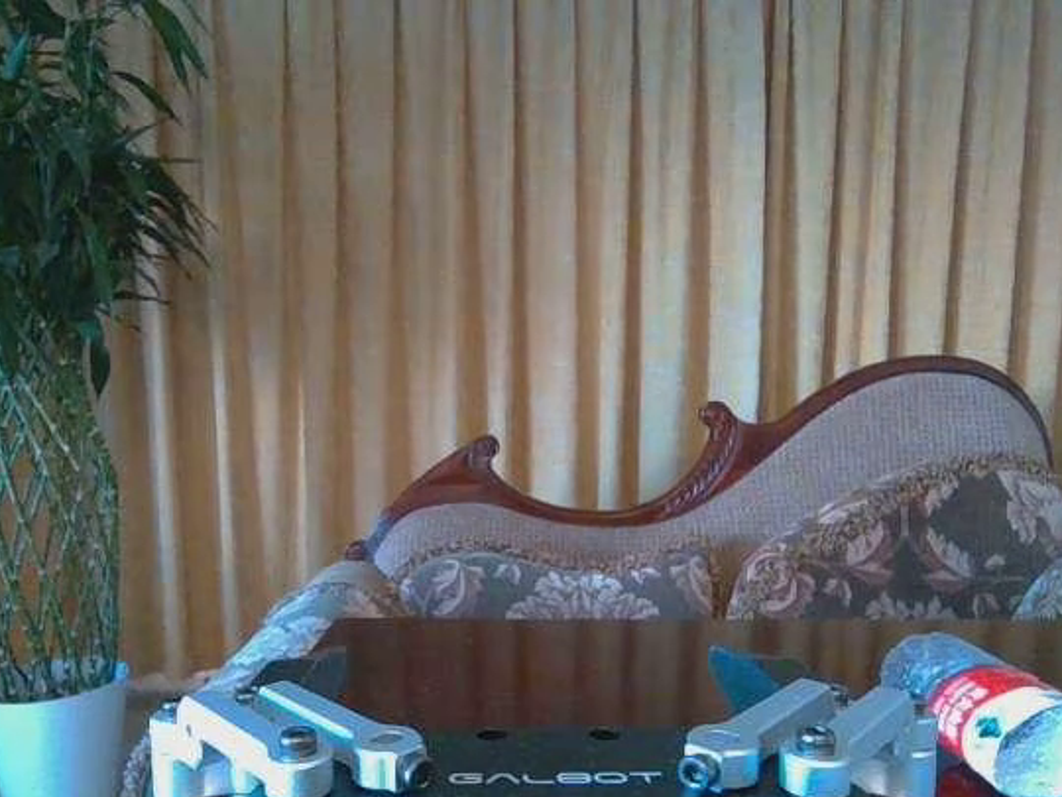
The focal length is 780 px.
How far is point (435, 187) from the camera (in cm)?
234.0
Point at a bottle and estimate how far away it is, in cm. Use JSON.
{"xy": [1041, 746], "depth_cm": 38.5}
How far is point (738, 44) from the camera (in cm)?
225.4
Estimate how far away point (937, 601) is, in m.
1.572
